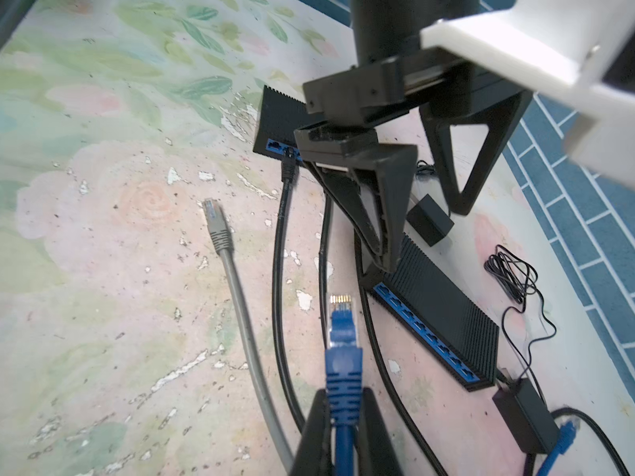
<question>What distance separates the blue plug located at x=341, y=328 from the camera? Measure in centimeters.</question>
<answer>9.7cm.</answer>
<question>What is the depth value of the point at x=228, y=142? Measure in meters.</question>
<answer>0.274m.</answer>
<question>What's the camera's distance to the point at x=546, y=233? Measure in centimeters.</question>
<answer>48.9cm.</answer>
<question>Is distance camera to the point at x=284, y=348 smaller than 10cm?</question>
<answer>No.</answer>
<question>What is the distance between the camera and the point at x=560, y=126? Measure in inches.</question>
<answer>19.2in.</answer>
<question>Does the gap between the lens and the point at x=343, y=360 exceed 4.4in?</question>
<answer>No.</answer>
